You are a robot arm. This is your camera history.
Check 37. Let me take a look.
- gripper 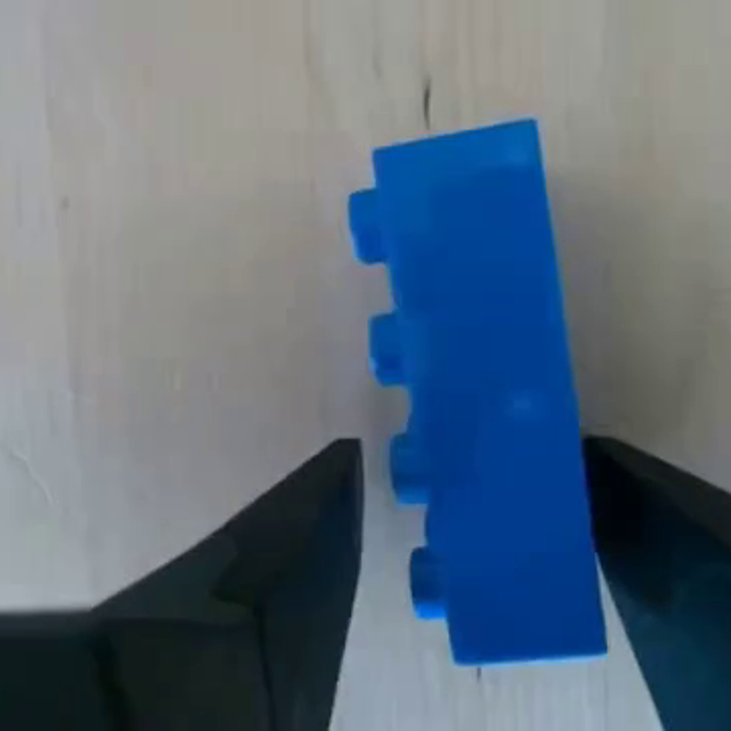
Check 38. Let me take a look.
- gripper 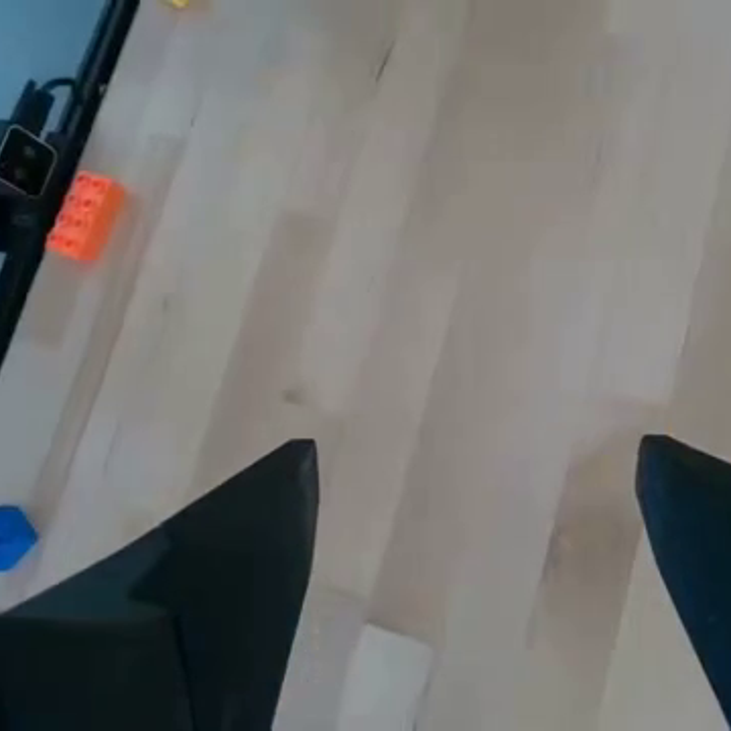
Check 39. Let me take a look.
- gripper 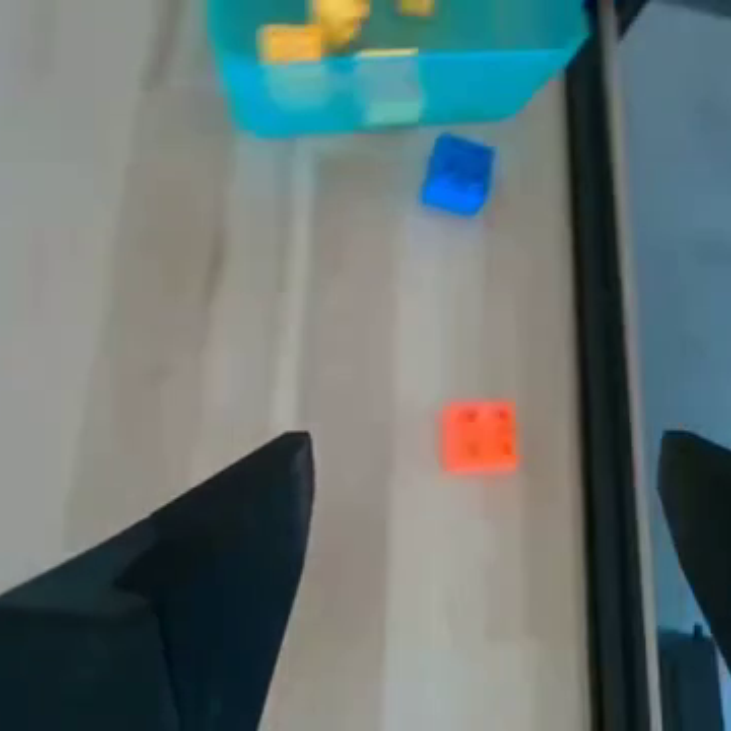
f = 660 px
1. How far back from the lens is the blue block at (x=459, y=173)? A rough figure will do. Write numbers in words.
thirty-five centimetres
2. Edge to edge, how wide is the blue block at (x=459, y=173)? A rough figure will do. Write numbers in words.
three centimetres
